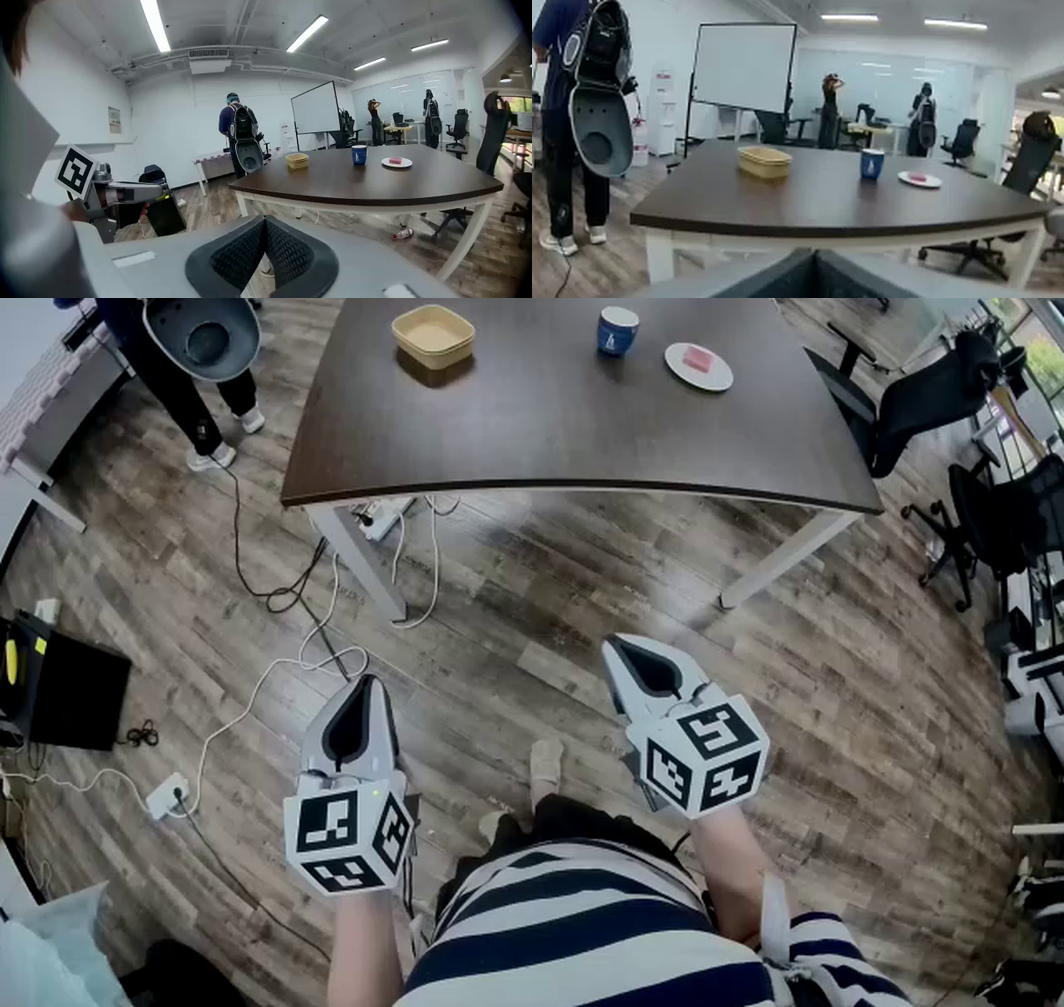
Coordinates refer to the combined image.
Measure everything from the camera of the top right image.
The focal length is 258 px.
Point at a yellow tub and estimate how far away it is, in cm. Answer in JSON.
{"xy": [764, 163], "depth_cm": 72.4}
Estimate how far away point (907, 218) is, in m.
0.55
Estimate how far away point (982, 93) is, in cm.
550.9
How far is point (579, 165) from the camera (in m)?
2.33
